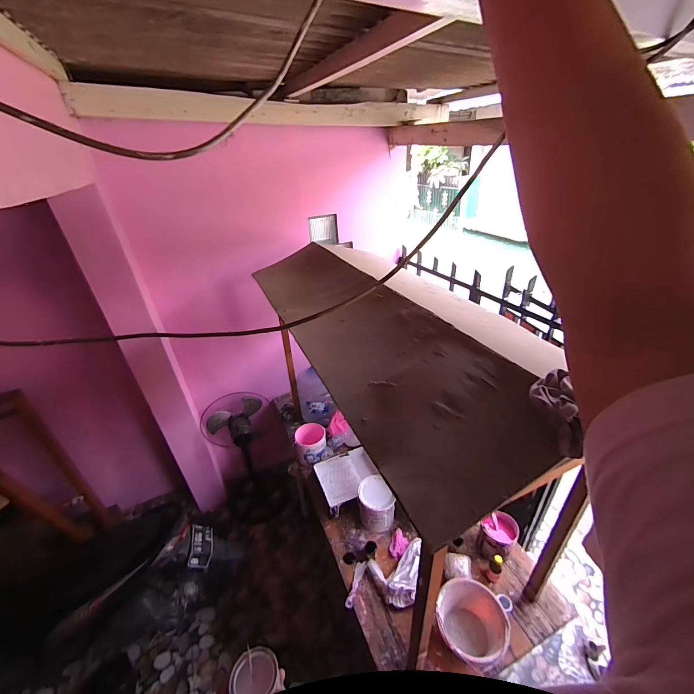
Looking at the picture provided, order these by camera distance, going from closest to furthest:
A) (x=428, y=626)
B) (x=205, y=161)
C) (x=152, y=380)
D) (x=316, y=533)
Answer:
(x=428, y=626)
(x=205, y=161)
(x=152, y=380)
(x=316, y=533)

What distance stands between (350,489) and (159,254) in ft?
5.37

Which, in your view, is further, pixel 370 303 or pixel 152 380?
pixel 152 380

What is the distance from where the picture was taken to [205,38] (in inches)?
40.72

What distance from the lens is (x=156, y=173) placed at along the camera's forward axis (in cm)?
161.2

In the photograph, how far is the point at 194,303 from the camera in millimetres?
1993

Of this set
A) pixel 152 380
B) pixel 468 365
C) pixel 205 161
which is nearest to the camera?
pixel 468 365

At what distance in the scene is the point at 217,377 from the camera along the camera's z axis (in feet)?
7.53

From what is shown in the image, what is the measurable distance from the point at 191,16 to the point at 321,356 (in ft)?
3.17

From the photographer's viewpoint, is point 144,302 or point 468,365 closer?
point 468,365

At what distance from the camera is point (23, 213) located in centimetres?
135.7

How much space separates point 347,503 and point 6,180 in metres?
1.75

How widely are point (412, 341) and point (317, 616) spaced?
203.0 centimetres

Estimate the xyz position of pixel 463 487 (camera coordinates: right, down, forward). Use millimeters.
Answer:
(209, 251, 588)

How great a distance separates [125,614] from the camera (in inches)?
66.27

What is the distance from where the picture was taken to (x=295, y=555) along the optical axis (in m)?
2.28

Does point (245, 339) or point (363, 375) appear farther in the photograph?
point (245, 339)

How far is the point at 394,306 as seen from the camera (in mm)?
1104

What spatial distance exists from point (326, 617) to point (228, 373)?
166.1 centimetres

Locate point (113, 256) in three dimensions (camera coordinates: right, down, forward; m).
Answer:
(-1.148, -0.445, 1.618)

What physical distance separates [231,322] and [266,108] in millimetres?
1197

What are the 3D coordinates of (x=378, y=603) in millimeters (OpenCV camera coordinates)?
(133, 1079, 1381)

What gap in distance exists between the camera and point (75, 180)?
1.14 m
